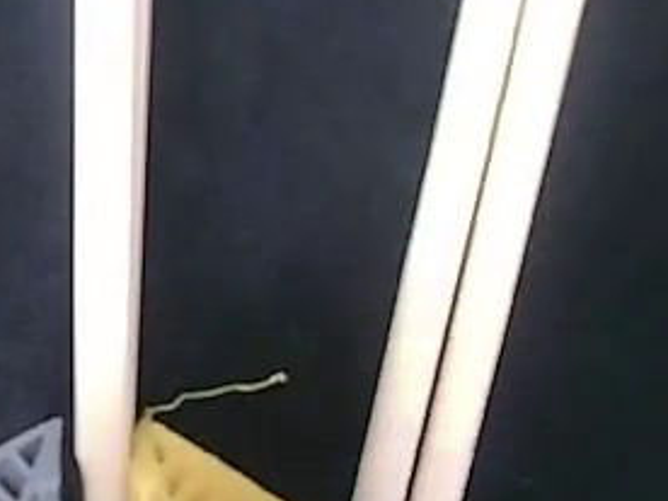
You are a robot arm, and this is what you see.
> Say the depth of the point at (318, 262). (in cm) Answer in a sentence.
It's roughly 12.1 cm from the lens.
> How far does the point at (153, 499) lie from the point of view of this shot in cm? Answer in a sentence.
It's about 11.6 cm away.
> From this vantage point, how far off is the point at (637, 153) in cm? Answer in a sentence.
Its depth is about 12.2 cm.
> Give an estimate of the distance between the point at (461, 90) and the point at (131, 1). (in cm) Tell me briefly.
Around 3.5 cm, point to point.
